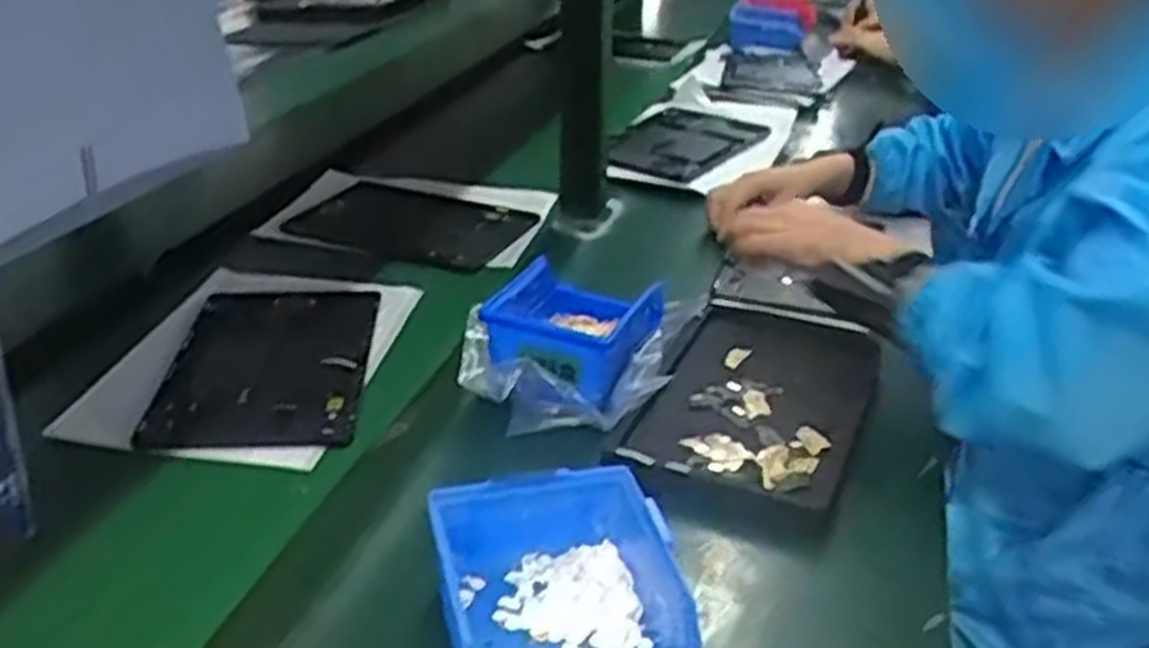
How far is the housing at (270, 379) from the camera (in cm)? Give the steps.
Endpoints: (135, 428), (356, 424)
Physical span ~ 17.8 cm
Span in pixels = sqrt((356 - 135)**2 + (428 - 424)**2) = 221 px
Focal length ~ 1010 px
Distance from the camera = focal length * physical span / span in pixels = 1010 * 17.8 / 221 = 81.3 cm
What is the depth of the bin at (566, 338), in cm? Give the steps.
Endpoints: (486, 300), (630, 362)
Physical span ~ 12.2 cm
Span in pixels = sqrt((630 - 486)**2 + (362 - 300)**2) = 157 px
Distance from the camera = focal length * physical span / span in pixels = 1010 * 12.2 / 157 = 78.5 cm
